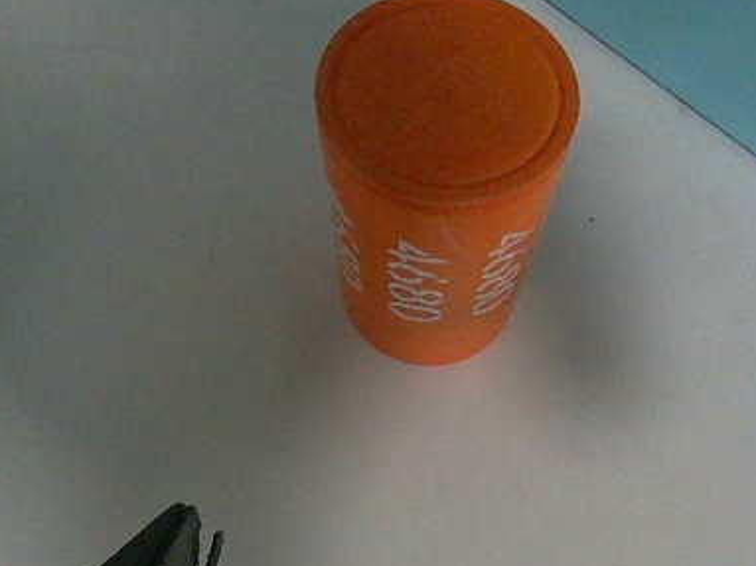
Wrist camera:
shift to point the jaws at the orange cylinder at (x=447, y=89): Left 4 mm, up 38 mm.
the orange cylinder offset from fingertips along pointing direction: 64 mm.
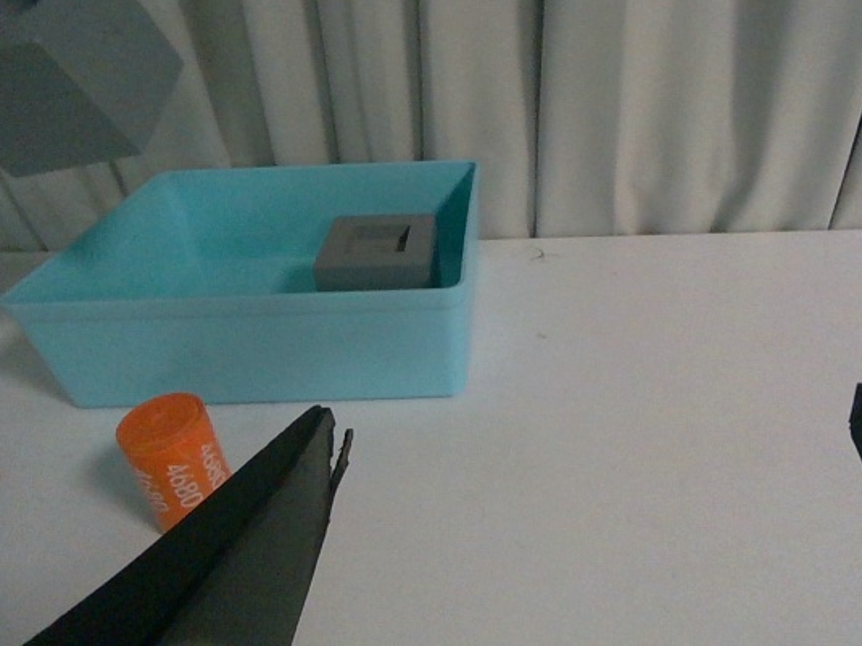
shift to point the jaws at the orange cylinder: Left 200 mm, down 185 mm.
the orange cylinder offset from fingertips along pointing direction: 178 mm.
